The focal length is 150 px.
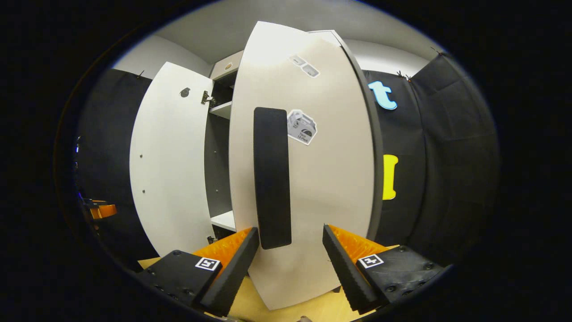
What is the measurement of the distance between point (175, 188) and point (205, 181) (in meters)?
0.117

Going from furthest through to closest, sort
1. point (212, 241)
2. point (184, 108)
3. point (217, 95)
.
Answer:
1. point (217, 95)
2. point (212, 241)
3. point (184, 108)

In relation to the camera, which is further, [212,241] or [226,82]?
[226,82]

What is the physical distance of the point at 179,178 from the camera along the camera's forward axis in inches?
12.75

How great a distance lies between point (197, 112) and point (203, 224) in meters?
0.426

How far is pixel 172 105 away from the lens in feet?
0.936

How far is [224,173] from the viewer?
1.655ft

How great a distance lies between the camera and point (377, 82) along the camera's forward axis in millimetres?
733

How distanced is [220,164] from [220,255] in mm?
458

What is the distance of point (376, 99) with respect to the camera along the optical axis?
0.732 metres

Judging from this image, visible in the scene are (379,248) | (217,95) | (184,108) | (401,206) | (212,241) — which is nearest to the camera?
(379,248)

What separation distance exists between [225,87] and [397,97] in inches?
42.50

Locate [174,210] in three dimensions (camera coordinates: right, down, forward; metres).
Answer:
(-0.318, 0.149, 0.291)

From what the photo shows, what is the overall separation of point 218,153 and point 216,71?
396 millimetres

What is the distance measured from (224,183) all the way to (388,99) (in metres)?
1.127

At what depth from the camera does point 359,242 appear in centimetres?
9.2

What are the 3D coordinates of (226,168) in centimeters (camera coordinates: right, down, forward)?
(-23.5, 1.7, 51.6)

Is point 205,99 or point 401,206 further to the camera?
point 401,206

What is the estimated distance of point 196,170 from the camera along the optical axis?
1.266ft

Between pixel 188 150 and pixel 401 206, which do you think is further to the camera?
pixel 401 206

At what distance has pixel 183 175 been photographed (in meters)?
0.338

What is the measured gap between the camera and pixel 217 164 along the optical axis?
47.3cm

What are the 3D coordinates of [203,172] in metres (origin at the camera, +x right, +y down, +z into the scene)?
(-0.274, 0.031, 0.411)
